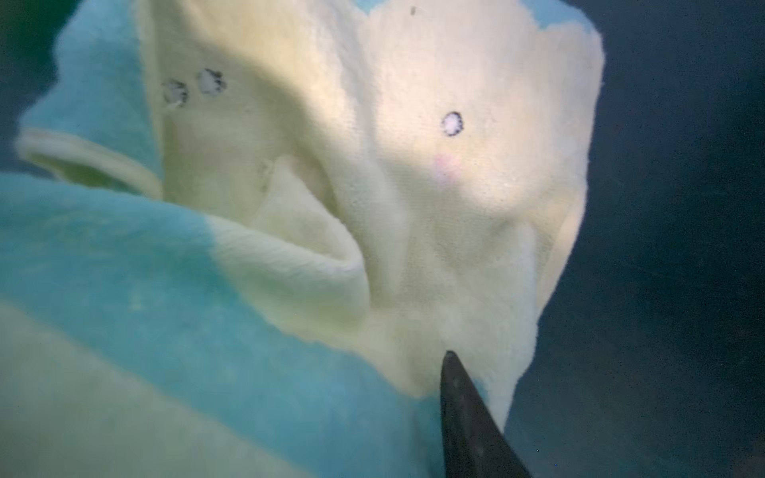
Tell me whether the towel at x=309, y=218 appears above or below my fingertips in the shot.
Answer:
In the shot, the towel at x=309, y=218 is above the fingertips.
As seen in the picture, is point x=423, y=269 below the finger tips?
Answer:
Nope.
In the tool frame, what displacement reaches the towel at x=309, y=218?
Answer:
Move 0.026 metres left, 0.045 metres up and 0.028 metres forward.
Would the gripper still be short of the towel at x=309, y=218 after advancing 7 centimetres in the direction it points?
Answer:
nope
